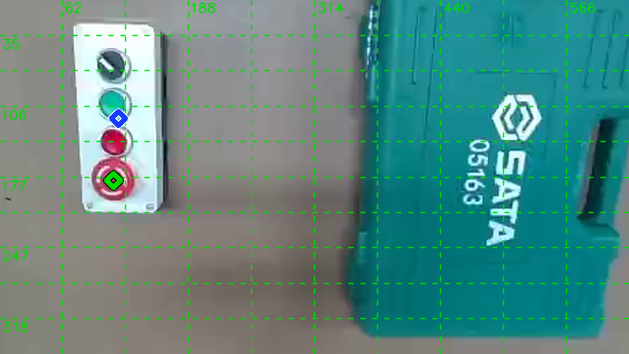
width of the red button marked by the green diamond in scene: 1.5 in
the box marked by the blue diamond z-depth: 18.7 in
